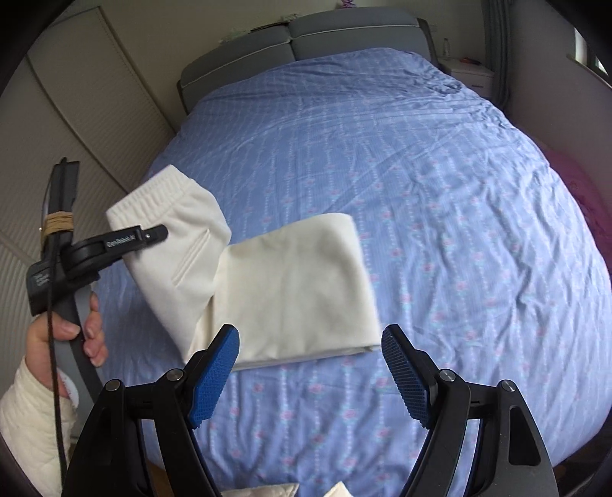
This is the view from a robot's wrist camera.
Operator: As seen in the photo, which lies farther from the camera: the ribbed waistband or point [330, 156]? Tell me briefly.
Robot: It would be point [330, 156].
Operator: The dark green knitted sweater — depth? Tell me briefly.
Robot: I can't see the dark green knitted sweater here.
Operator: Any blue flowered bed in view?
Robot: yep
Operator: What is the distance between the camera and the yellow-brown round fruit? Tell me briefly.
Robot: I can't tell, because I don't see any yellow-brown round fruit.
